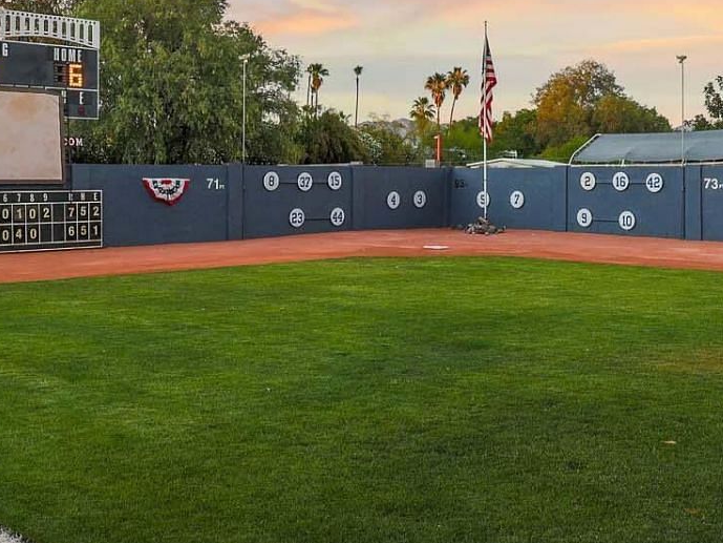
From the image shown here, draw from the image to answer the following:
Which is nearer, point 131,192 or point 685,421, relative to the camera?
point 685,421

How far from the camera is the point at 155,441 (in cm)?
640

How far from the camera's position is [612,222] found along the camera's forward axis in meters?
28.1

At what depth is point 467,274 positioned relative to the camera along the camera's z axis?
1676 cm

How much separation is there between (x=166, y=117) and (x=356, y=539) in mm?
32982

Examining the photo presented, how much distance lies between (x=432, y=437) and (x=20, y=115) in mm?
16641

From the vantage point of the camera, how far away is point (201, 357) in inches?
368

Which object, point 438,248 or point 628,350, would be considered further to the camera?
point 438,248

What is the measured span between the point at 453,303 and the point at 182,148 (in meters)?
25.6

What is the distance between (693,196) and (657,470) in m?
22.1

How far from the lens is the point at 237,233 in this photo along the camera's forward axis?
27824 mm

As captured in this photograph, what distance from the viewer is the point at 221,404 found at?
7405mm

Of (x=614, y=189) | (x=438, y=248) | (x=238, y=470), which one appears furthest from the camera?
(x=614, y=189)

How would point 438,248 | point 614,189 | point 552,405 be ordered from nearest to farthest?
point 552,405 < point 438,248 < point 614,189

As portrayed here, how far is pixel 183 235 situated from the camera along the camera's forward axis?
87.3 feet

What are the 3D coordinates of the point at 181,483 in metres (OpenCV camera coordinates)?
(-0.95, 1.11, 5.53)

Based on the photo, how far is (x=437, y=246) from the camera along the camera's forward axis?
2383 cm

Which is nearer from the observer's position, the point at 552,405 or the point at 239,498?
the point at 239,498

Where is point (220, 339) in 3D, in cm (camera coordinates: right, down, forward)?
(-141, 66, 1035)

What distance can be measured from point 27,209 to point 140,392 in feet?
51.7

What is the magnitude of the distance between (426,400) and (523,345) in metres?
2.60

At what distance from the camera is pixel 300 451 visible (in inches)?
241

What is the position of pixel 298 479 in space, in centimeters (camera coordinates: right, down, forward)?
(-33, 111, 558)
